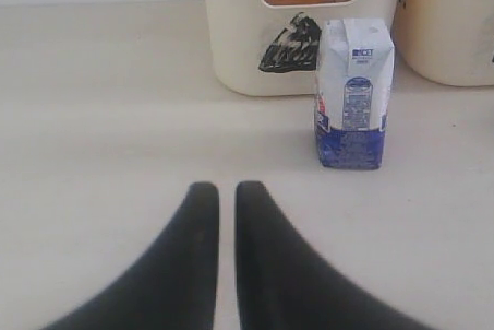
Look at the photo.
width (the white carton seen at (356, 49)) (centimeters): 4.9
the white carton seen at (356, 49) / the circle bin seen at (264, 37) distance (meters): 0.114
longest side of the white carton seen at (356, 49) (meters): 0.108
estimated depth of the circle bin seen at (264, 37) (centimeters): 44.5
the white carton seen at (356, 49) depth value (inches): 13.6
